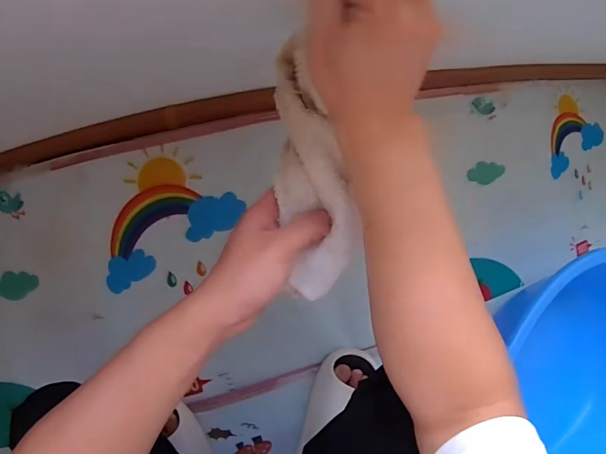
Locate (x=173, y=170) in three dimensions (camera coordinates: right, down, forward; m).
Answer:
(-0.193, -0.084, 0.635)

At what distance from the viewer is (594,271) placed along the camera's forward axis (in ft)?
2.04

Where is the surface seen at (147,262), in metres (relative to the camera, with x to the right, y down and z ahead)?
(-0.230, 0.052, 0.623)

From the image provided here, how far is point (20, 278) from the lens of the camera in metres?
0.58

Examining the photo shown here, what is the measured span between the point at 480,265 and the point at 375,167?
60.7 cm

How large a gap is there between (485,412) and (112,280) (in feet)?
1.74

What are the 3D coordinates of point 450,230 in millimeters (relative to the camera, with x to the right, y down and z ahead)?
(94, 2, 273)

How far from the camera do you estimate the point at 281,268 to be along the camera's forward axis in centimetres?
29.7

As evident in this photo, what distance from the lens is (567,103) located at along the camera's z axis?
0.84 metres

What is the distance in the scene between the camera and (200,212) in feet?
2.16

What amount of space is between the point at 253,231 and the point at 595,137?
934 mm

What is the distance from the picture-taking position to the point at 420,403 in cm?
28.0

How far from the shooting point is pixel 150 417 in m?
0.28

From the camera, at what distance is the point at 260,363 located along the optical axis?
2.217 feet

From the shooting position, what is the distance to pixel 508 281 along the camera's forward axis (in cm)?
78.9
